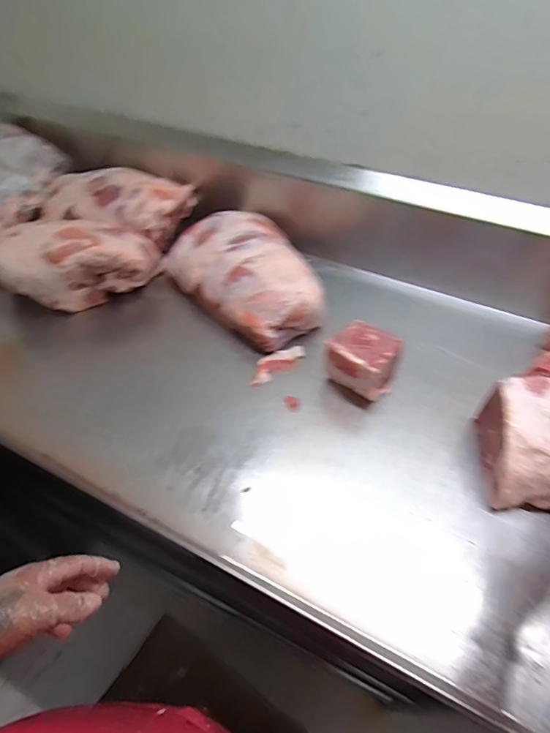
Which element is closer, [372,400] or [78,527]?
[372,400]

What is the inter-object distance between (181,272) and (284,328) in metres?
0.251

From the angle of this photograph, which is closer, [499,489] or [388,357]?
[499,489]

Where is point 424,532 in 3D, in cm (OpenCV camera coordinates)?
(20.1, 22.4, 57.0)

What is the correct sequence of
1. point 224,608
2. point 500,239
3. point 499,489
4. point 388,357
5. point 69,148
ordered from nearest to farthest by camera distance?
point 499,489 → point 388,357 → point 500,239 → point 69,148 → point 224,608

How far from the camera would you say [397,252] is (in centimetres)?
96.1

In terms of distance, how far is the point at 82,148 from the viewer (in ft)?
3.687

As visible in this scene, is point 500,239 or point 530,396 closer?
point 530,396

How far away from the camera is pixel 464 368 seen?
2.615ft

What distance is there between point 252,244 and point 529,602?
0.691 m

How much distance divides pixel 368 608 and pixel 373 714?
0.739 meters

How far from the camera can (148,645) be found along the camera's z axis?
119.5cm

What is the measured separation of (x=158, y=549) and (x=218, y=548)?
857mm

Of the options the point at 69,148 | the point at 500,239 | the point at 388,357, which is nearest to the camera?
the point at 388,357

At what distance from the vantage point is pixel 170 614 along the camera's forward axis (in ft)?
4.049

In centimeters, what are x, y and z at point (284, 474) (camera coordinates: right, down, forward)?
(1.3, 15.7, 61.8)

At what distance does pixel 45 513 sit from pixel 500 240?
138.5 centimetres

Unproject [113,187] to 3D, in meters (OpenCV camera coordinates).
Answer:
(-0.350, -0.389, 0.921)

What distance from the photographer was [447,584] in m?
0.530

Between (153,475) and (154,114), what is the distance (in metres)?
0.951

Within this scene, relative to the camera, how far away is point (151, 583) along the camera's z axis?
1.263 meters

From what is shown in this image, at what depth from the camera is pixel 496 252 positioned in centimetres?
88.0

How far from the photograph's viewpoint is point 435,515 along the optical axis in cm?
58.4
